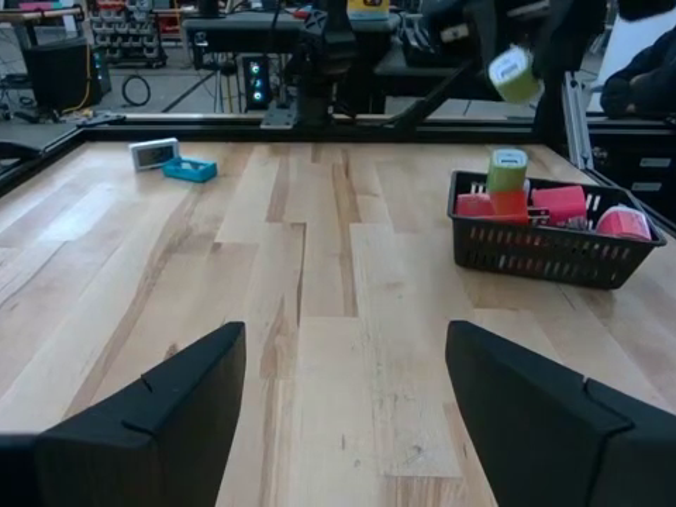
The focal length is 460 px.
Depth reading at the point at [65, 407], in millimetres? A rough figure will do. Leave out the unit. 255
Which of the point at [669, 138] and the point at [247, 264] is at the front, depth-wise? point at [247, 264]
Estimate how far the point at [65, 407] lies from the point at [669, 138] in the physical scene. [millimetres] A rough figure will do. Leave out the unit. 882
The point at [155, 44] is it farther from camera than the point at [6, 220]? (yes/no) yes
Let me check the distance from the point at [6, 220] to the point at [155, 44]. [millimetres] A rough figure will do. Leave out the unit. 4221
